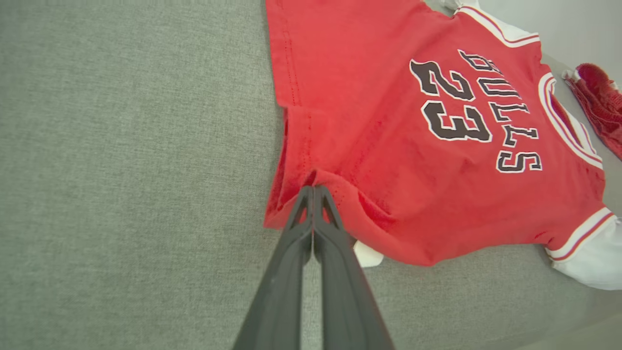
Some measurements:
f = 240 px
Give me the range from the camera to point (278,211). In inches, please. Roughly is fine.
Around 5 in.
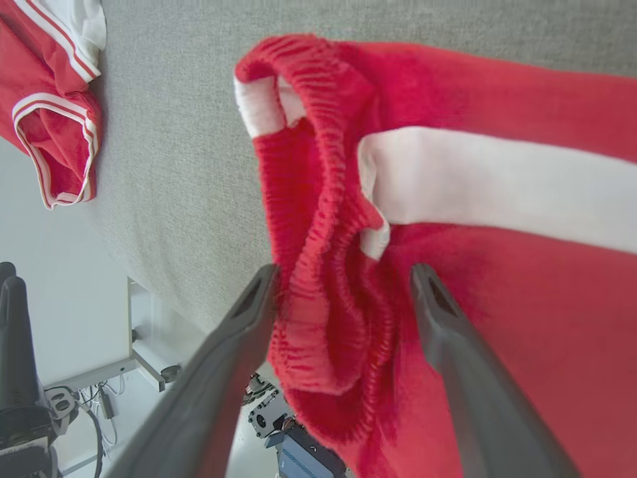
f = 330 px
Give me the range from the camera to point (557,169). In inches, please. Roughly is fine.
Around 3 in.
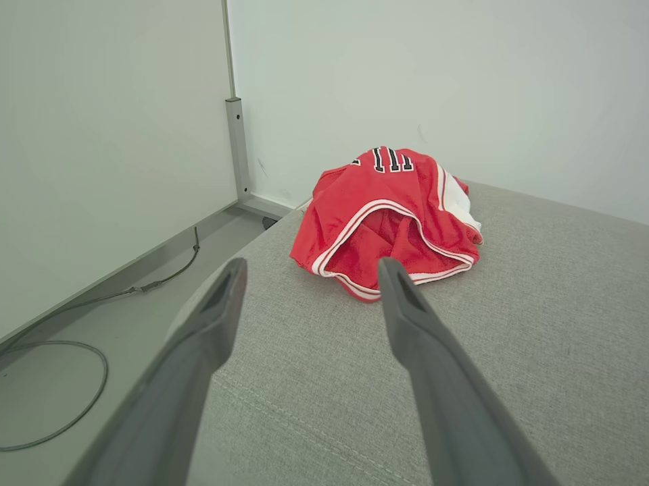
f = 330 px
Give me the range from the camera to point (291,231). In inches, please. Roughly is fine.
Around 16 in.
